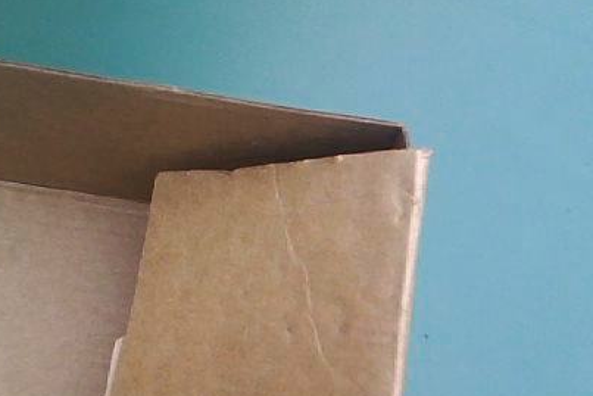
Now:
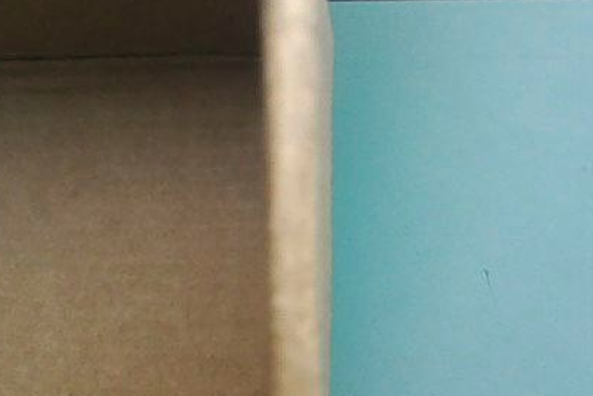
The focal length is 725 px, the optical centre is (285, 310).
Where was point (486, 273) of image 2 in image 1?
[414, 332]
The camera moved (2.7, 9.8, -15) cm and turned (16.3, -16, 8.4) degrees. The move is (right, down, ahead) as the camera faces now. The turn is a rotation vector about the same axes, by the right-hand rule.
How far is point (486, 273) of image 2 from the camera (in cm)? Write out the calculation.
Same point in image 1: (414, 332)
Lens distortion: small
Without the rotation = (414, 332) rotated by (-16.3, 16, -8.4) degrees = (672, 521)
Parallax in y = 521 - 273 = 248 px
Pixels from centre = 521 - 310 = 211 px
Depth = (focal length * move down - pixels from centre * move ahead) / parallax = (725 * 9.8 - 211 * (-15)) / 248 = (7105 - (-3165)) / 248 = 10270 / 248 = 41.4 cm
